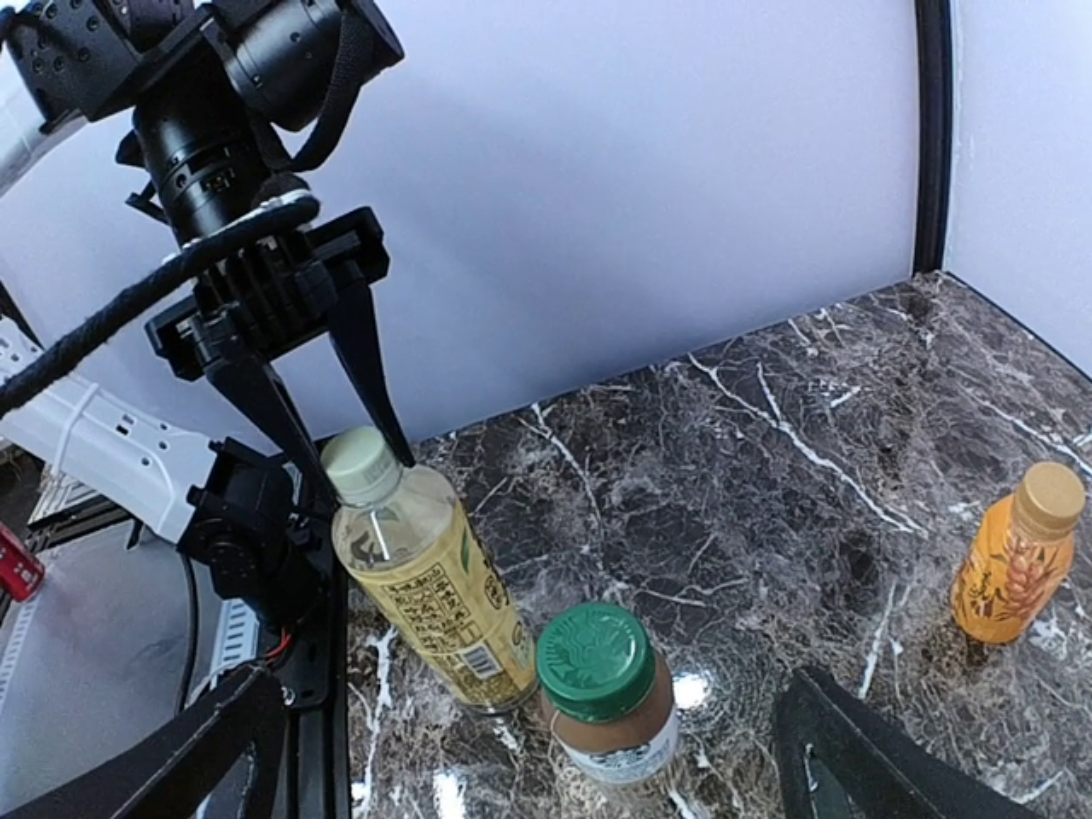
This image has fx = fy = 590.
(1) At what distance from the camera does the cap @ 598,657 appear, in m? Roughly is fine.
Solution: Around 0.18 m.
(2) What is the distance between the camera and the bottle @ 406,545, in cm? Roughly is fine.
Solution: Around 23 cm.
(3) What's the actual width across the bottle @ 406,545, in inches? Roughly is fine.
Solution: Around 2 in.
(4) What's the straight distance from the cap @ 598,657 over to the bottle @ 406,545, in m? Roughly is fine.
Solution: Around 0.10 m.
